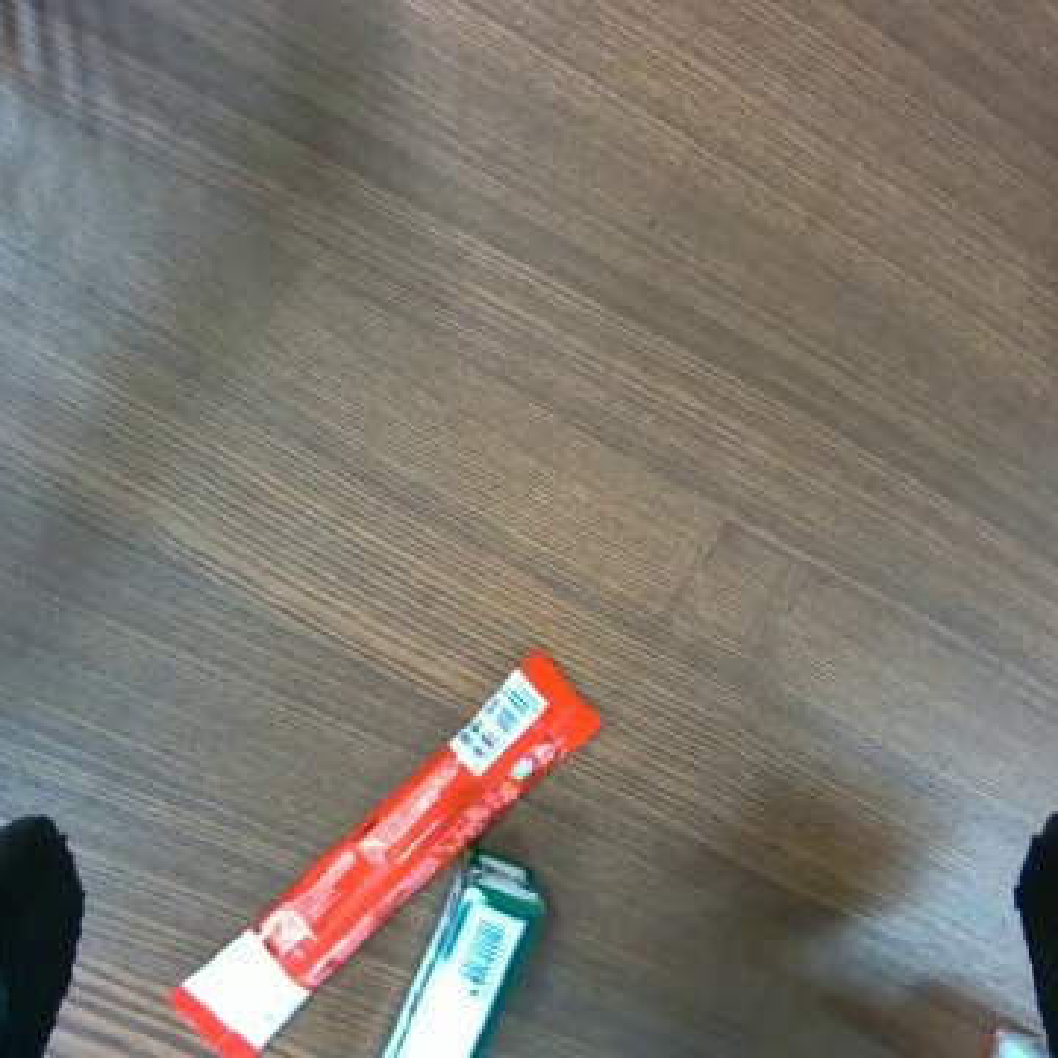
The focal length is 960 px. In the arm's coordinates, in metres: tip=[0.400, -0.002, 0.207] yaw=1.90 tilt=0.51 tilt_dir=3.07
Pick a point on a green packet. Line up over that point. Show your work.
Green packet: at (489, 915)
Going straight down, the gripper lands at: (405, 642)
Gap right in the picture ~ 0.023 m
Gap up in the picture ~ -0.077 m
Picture right, in the arm's axes = (cos(yaw), sin(yaw)) = (cos(1.90), sin(1.90)) = (-0.323, 0.946)
Picture up, in the arm's axes = (-sin(yaw), cos(yaw)) = (-0.946, -0.323)
Move = gap right * picture right + gap up * picture up = 0.023 * (-0.323, 0.946) + (-0.077) * (-0.946, -0.323) = (0.065, 0.047) m
Goal = tip + move = (0.400, -0.002) + (0.065, 0.047) = (0.465, 0.045) m
Distance to move = sqrt(0.065**2 + 0.047**2) = 0.080 m
Lined up to begin with (within 0.02 m)? 0.080 >= 0.02, so no
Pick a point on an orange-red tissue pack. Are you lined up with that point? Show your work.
Orange-red tissue pack: at (242, 994)
Going straight down, the gripper lands at: (405, 642)
Gap right in the picture ~ -0.049 m
Gap up in the picture ~ -0.110 m
Picture right, in the arm's axes = (cos(yaw), sin(yaw)) = (cos(1.90), sin(1.90)) = (-0.323, 0.946)
Picture up, in the arm's axes = (-sin(yaw), cos(yaw)) = (-0.946, -0.323)
Move = gap right * picture right + gap up * picture up = -0.049 * (-0.323, 0.946) + (-0.110) * (-0.946, -0.323) = (0.120, -0.011) m
Goal = tip + move = (0.400, -0.002) + (0.120, -0.011) = (0.520, -0.013) m
Distance to move = sqrt(0.120**2 + (-0.011)**2) = 0.121 m
Lined up (within 0.02 m)? 0.121 >= 0.02, so no
